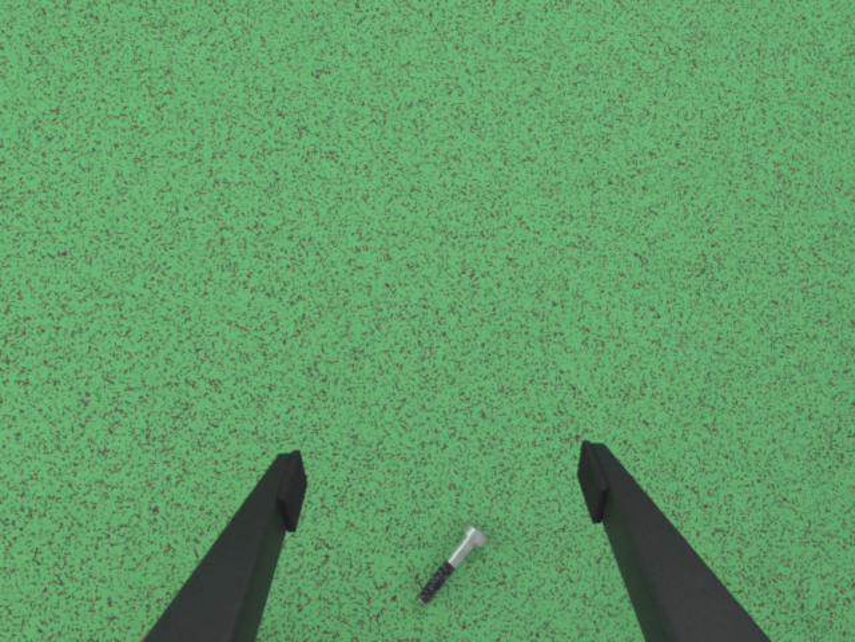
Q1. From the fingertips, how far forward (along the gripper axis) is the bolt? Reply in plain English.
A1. The forward offset of the bolt from the gripper's fingertips along the approach axis is 0.078 meters.

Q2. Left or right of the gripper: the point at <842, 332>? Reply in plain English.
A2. The lateral correction needed for the point at <842, 332> is to the right.

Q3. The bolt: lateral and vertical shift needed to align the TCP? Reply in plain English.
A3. The horizontal and vertical correction to target the bolt is 0.010 meters right and 0.151 meters down.

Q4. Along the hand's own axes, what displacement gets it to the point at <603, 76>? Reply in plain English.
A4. The three-part move needed to put the fingertips on the point at <603, 76> is 0.112 meters right, 0.061 meters up and 0.276 meters forward.

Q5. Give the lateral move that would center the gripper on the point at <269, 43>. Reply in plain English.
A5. For the fingers to line up with the point at <269, 43>, the hand should shift 0.100 meters left.

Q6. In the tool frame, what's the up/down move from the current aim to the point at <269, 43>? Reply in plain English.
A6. To line the gripper up with the point at <269, 43> in its own frame, it must move 0.080 meters up.

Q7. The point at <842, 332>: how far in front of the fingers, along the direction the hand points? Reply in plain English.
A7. Counting only the direction the gripper points, the point at <842, 332> is ahead of the jaw tips by 0.180 meters.

